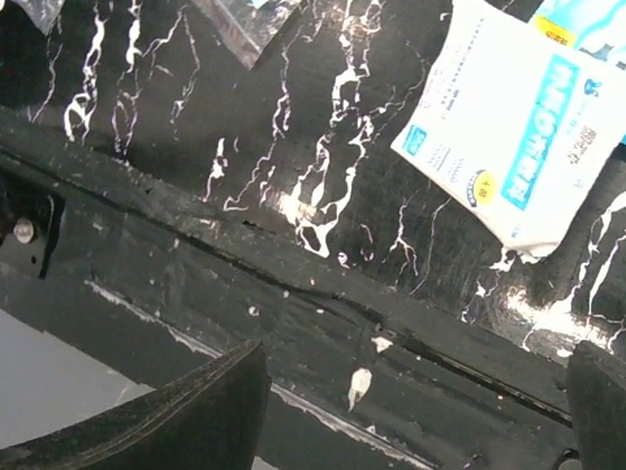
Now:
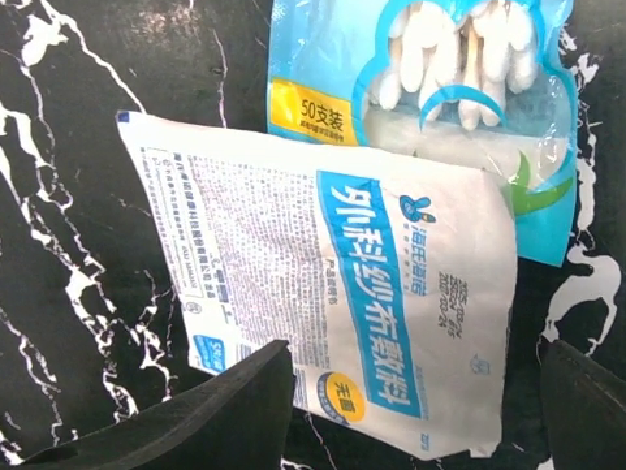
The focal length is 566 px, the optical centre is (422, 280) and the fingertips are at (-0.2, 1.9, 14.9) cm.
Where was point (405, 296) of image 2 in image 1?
[557, 135]
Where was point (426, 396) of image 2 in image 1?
[534, 198]
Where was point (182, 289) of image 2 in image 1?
[428, 92]
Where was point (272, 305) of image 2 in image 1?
[476, 120]
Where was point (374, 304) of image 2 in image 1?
[536, 135]
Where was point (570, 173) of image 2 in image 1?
out of view
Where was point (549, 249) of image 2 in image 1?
out of view
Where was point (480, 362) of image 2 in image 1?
[578, 182]
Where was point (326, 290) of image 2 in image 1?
[514, 120]
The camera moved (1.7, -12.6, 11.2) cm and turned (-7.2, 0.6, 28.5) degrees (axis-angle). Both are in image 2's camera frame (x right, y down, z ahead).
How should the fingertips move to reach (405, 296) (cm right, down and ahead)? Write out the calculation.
Match in image 1: (557, 135)
Lens distortion: small
Corrected for the turn = (557, 135) rotated by (7.2, -0.6, -28.5) degrees = (450, 11)
Shift in y = 11 − 296 = -285 px
Pixels from centre = 11 − 280 = -269 px
Depth = (focal length × move down − pixels from centre × move ahead) / shift = (566 × (-12.6) − (-269) × 11.2) / (-285) = (-7131.6 − (-3012.8)) / (-285) = -4118.8 / (-285) = 14.5 cm
Right of the camera = (x − centre x) × depth / focal length = (405 − 422) × 14.5 / 566 = -0.4 cm
Down from the camera = (y − centre y) × depth / focal length = (296 − 280) × 14.5 / 566 = 0.4 cm
Offset = (right, down, depth) − fingertips = (-0.4, 0.4, 14.5) − (-0.2, 1.9, 14.9) = (-0.2, -1.5, -0.4) cm
Would closing now pinch that exact spot? maybe
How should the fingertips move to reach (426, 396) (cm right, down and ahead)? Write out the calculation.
Match in image 1: (534, 198)
Lens distortion: small
Corrected for the turn = (534, 198) rotated by (7.2, -0.6, -28.5) degrees = (460, 83)
Shift in y = 83 − 396 = -313 px
Pixels from centre = 83 − 280 = -197 px
Depth = (focal length × move down − pixels from centre × move ahead) / shift = (566 × (-12.6) − (-197) × 11.2) / (-313) = (-7131.6 − (-2206.4)) / (-313) = -4925.2 / (-313) = 15.7 cm
Right of the camera = (x − centre x) × depth / focal length = (426 − 422) × 15.7 / 566 = 0.1 cm
Down from the camera = (y − centre y) × depth / focal length = (396 − 280) × 15.7 / 566 = 3.2 cm
Offset = (right, down, depth) − fingertips = (0.1, 3.2, 15.7) − (-0.2, 1.9, 14.9) = (0.3, 1.3, 0.8) cm
Would closing now pinch that exact spot? maybe
